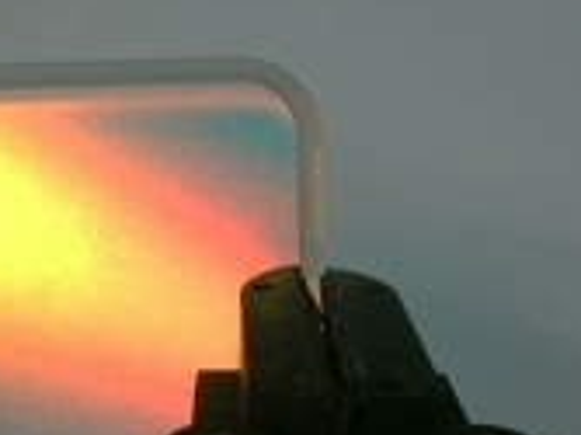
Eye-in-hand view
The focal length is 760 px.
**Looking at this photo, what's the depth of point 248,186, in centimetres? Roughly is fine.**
17 centimetres.

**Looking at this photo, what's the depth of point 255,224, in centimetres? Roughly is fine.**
17 centimetres.

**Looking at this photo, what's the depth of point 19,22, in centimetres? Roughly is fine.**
31 centimetres.

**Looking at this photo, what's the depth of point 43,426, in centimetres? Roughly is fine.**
18 centimetres.

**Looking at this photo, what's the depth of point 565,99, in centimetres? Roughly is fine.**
24 centimetres.

